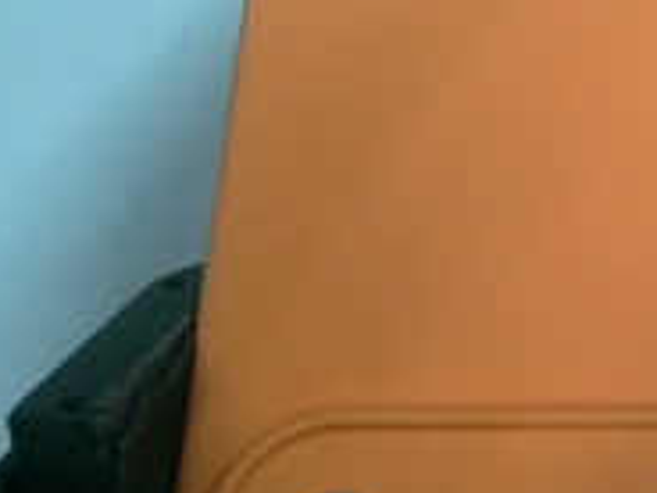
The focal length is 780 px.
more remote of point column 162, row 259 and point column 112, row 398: point column 162, row 259
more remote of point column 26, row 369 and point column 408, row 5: point column 26, row 369
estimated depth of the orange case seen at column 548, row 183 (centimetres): 7.8
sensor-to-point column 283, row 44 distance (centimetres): 8.9
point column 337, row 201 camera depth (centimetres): 8.1
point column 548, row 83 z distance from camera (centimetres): 8.3
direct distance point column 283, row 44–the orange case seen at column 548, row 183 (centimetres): 3.3
